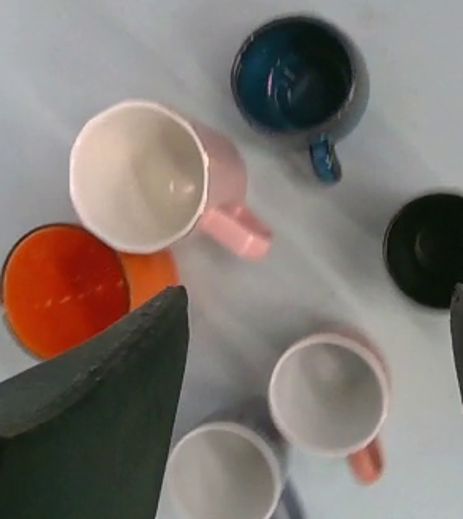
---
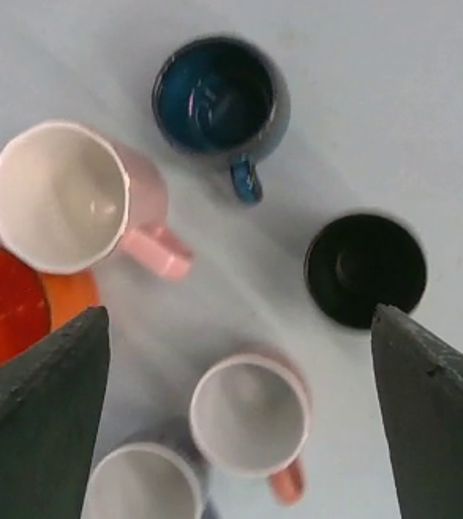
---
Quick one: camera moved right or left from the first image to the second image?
Right
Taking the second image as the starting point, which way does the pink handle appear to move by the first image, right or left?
Right
